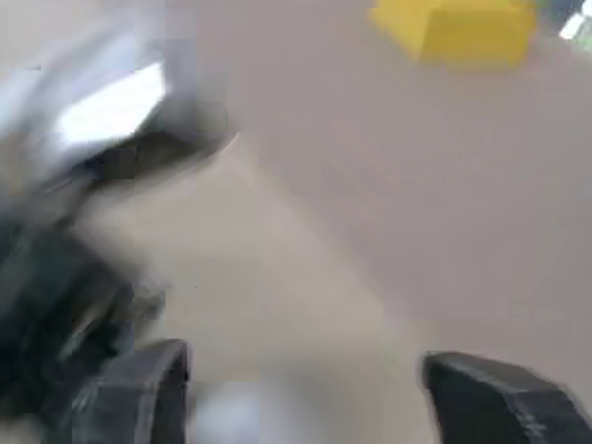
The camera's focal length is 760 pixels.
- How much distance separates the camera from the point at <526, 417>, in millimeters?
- 75 mm
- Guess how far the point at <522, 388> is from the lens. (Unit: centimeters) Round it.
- 8 cm
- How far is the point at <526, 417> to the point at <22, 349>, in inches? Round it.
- 5 in
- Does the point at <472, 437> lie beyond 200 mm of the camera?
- no
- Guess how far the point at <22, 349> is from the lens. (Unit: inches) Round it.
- 7 in
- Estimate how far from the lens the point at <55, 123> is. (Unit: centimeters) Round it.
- 19 cm
